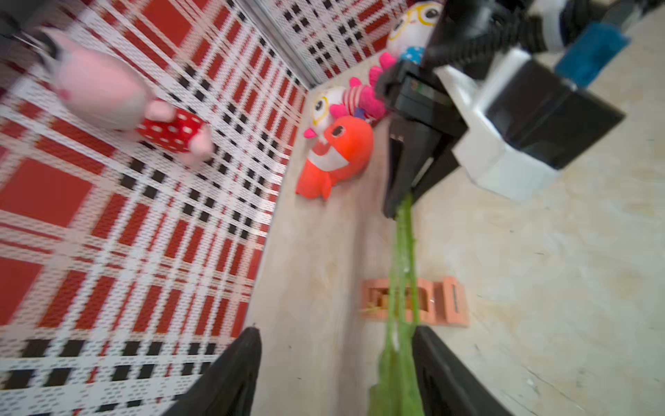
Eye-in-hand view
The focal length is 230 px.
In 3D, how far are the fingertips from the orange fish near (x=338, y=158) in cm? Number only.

32.6

